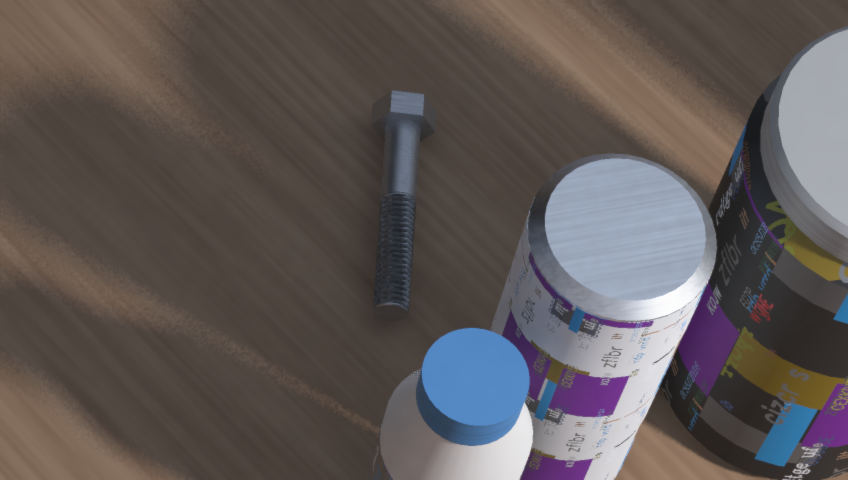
If I'm looking through this camera, how far away is the bottle @ column 458, row 414?
(A) 28.5 inches (B) 18.8 inches
Answer: A
Report the depth difference of point column 265, row 137 with respect to point column 800, row 58.
(A) 5.4 inches (B) 8.6 inches
Answer: A
Pick the farther one: point column 79, row 235 or the can @ column 602, row 305.
(A) the can @ column 602, row 305 (B) point column 79, row 235
Answer: B
Check: point column 132, row 475 nearer than 40 inches to camera?
(A) Yes (B) No
Answer: A
Need depth of point column 763, row 430 from the camera.
(A) 20.1 inches (B) 32.2 inches
Answer: B
